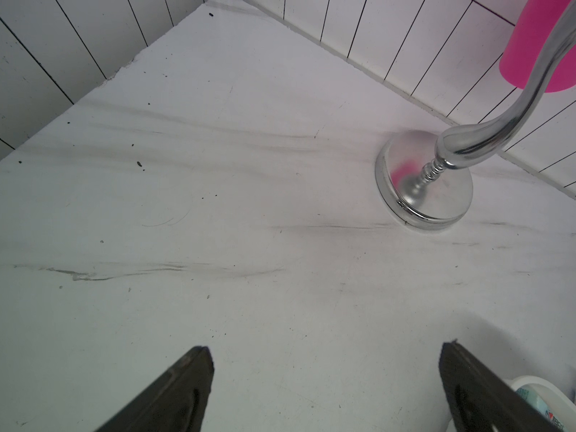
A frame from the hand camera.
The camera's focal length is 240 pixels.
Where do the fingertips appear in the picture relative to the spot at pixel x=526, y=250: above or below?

below

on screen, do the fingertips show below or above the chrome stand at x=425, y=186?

below

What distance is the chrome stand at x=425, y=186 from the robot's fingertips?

29.4 centimeters

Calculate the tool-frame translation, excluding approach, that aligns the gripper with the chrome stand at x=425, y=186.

right 14.8 centimeters, then down 2.7 centimeters

